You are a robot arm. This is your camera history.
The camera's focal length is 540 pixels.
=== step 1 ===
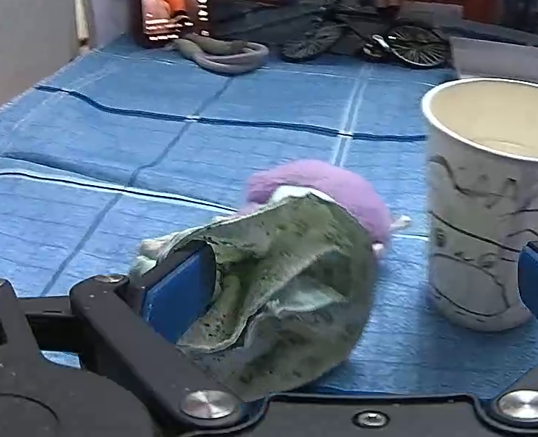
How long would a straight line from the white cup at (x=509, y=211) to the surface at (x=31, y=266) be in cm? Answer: approx 21.7 centimeters
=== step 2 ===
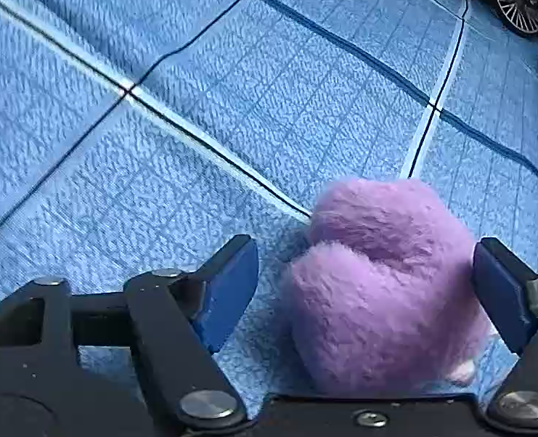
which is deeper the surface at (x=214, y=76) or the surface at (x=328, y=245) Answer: The surface at (x=214, y=76) is more distant.
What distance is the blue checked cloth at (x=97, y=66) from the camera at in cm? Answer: That's 18.8 centimeters.
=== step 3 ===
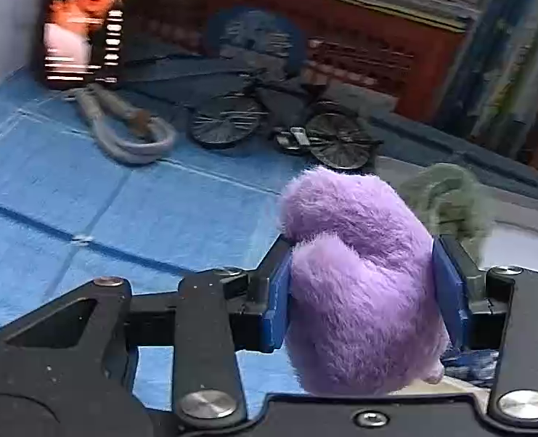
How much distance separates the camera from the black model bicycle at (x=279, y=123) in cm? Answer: It's 49.7 centimeters away.
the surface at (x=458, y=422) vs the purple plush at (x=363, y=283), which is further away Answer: The purple plush at (x=363, y=283), by depth.
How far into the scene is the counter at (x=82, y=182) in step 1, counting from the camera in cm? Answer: Maybe 31.2 centimeters.
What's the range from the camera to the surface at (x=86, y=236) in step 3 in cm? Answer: Roughly 34.9 centimeters.
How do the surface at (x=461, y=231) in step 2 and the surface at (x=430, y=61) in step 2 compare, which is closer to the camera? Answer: The nearer one is the surface at (x=461, y=231) in step 2.
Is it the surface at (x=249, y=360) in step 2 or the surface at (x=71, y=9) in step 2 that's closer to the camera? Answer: The surface at (x=249, y=360) in step 2 is nearer the lens.
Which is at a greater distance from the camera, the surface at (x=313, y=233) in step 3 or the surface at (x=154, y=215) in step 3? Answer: That's the surface at (x=154, y=215) in step 3.
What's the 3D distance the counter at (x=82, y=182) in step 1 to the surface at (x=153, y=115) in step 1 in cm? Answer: About 10.3 centimeters.
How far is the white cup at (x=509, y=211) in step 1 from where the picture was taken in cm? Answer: I'd say 17.8 centimeters.
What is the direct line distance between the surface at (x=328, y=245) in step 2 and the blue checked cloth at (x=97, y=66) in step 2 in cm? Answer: It's about 10.5 centimeters.
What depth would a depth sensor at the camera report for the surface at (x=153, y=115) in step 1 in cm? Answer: I'd estimate 39.5 centimeters.
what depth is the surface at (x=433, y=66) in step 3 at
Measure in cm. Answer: About 51.1 centimeters from the camera.
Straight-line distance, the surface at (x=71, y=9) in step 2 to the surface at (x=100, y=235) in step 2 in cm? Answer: Approximately 9.6 centimeters.
